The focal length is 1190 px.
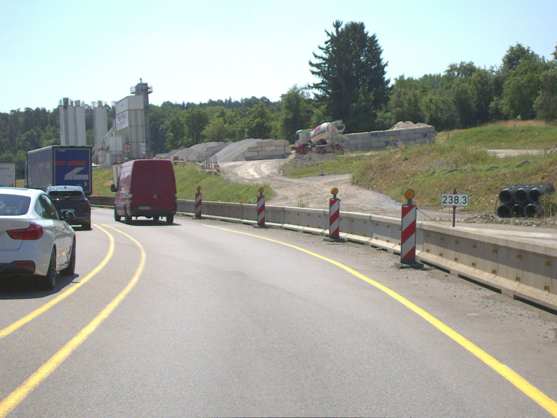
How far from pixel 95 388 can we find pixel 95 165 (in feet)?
228

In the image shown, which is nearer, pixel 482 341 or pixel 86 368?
pixel 86 368

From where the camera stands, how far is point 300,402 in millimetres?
8443

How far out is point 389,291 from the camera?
1720 cm

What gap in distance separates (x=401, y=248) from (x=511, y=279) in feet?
33.0

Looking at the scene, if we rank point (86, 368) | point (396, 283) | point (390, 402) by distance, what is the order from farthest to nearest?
1. point (396, 283)
2. point (86, 368)
3. point (390, 402)

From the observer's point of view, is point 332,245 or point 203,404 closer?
point 203,404

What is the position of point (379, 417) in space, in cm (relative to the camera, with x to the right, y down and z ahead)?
(66, 135, 781)

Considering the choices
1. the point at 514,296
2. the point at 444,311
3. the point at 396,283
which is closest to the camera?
the point at 444,311

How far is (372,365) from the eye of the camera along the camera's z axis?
33.4 ft

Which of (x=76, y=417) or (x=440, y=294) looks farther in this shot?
(x=440, y=294)

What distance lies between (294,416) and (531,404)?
173 cm

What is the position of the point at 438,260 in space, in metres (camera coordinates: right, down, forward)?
(3.12, 0.99, 23.28)

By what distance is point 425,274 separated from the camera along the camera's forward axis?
66.4 feet

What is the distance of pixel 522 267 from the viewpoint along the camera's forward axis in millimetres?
16583

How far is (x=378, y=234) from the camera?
3092 cm

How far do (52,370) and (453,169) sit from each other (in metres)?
70.4

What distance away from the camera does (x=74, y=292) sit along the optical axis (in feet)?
55.1

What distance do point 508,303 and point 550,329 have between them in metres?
2.81

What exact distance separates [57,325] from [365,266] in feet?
34.4

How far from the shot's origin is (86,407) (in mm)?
8196

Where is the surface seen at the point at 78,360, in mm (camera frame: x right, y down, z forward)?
(-1710, 1287, 10217)

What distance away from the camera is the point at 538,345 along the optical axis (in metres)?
11.4
